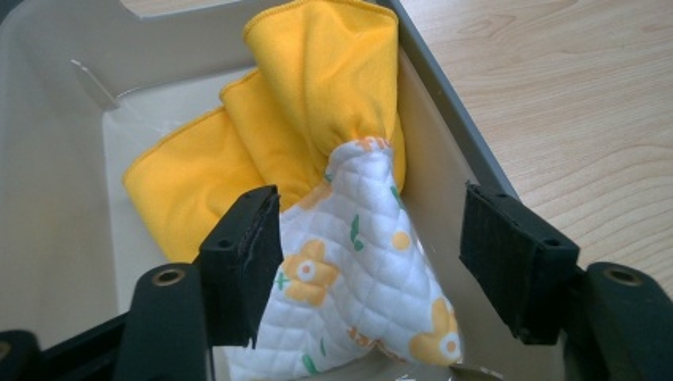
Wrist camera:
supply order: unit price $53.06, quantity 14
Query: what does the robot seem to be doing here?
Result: it looks like it's picking up a cloth from a plastic bin, or putting one in.
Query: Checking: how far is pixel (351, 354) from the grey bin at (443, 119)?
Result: approx. 109 mm
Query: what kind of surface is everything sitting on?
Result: a light wood-look tabletop
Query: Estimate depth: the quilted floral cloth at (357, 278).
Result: approx. 133 mm
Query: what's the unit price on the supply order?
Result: the unit price is $53.06.
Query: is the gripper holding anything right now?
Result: nothing clearly, the jaws are open
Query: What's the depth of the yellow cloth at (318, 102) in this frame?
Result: approx. 141 mm
